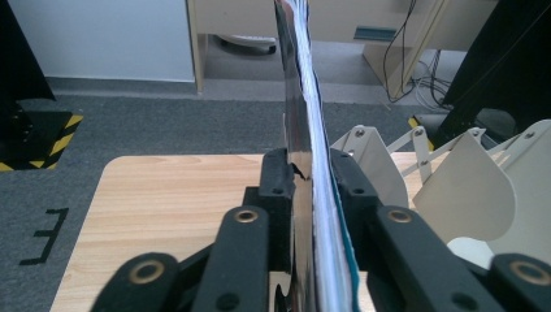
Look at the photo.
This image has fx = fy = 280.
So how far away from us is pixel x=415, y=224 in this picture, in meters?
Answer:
0.067
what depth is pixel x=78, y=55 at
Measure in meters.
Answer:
1.345
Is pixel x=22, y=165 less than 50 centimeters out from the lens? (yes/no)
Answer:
no
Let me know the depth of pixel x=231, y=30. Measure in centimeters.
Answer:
135.9
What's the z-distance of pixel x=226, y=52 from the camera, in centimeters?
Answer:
190.2
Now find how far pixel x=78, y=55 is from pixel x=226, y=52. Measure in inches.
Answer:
33.8
